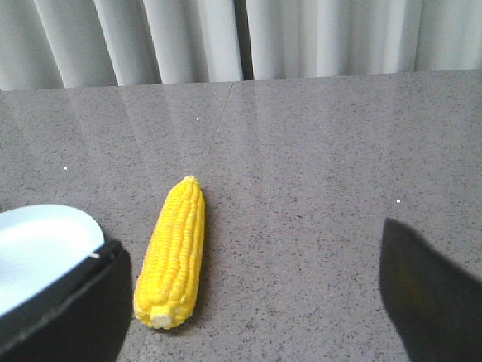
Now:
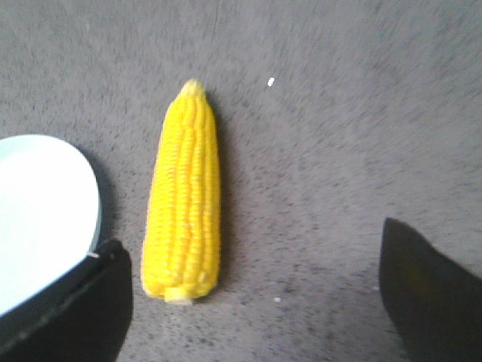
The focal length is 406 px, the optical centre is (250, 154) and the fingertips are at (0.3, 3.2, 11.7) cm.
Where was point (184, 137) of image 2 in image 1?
[182, 205]
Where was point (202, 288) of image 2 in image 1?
[181, 314]
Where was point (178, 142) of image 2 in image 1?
[177, 208]
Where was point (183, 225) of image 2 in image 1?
[174, 259]
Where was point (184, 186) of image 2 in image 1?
[178, 235]
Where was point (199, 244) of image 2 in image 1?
[185, 274]
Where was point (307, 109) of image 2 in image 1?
[275, 204]
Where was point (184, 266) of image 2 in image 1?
[171, 287]
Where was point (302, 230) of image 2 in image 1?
[264, 285]
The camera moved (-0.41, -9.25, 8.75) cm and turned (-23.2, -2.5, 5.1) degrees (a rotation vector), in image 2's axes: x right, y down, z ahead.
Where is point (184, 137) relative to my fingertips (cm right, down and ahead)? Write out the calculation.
In image 1: (182, 205)
Lens distortion: small
Without the rotation = (182, 205) rotated by (23.2, 2.5, -5.1) degrees = (196, 43)
Shift in y = 43 - 137 = -94 px
Pixels from centre = 43 - 154 = -111 px
Depth = (focal length * move down - pixels from centre * move ahead) / shift = (406 * (-9.25) - (-111) * 8.75) / (-94) = (-3755.5 - (-971.25)) / (-94) = -2784.25 / (-94) = 29.6 cm
Right of the camera = (x - centre x) * depth / focal length = (184 - 250) * 29.6 / 406 = -4.8 cm
Down from the camera = (y - centre y) * depth / focal length = (137 - 154) * 29.6 / 406 = -1.2 cm
Offset = (right, down, depth) - fingertips = (-4.8, -1.2, 29.6) - (0.3, 3.2, 11.7) = (-5.1, -4.4, 17.9) cm
Between the fingers? no
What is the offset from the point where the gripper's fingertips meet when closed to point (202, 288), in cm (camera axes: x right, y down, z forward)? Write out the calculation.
In image 1: (181, 314)
Lens distortion: small
Without the rotation = (181, 314) rotated by (23.2, 2.5, -5.1) degrees = (210, 146)
Shift in y = 146 - 288 = -142 px
Pixels from centre = 146 - 154 = -8 px
Depth = (focal length * move down - pixels from centre * move ahead) / shift = (406 * (-9.25) - (-8) * 8.75) / (-142) = (-3755.5 - (-70)) / (-142) = -3685.5 / (-142) = 26.0 cm
Right of the camera = (x - centre x) * depth / focal length = (202 - 250) * 26.0 / 406 = -3.1 cm
Down from the camera = (y - centre y) * depth / focal length = (288 - 154) * 26.0 / 406 = 8.6 cm
Offset = (right, down, depth) - fingertips = (-3.1, 8.6, 26.0) - (0.3, 3.2, 11.7) = (-3.4, 5.4, 14.3) cm
Between the fingers? no
